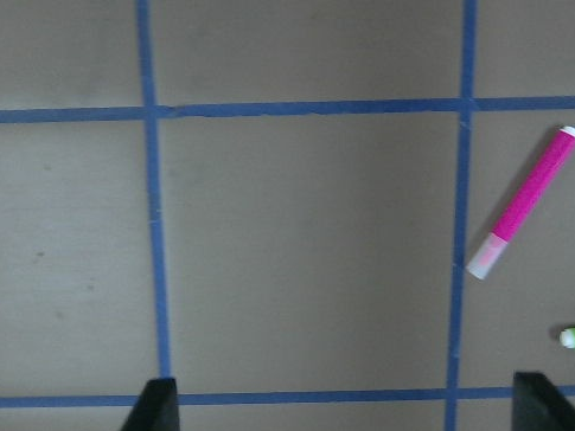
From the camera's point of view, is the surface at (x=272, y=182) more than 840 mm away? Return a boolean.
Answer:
false
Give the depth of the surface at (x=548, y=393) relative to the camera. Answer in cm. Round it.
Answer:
It's about 13 cm away.
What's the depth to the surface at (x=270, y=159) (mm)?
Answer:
Approximately 422 mm.
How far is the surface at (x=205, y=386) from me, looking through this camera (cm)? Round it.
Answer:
It's roughly 47 cm from the lens.
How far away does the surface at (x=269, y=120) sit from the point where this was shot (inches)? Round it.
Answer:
Around 16 in.
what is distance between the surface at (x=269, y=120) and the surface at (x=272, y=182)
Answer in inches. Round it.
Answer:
It's about 2 in.
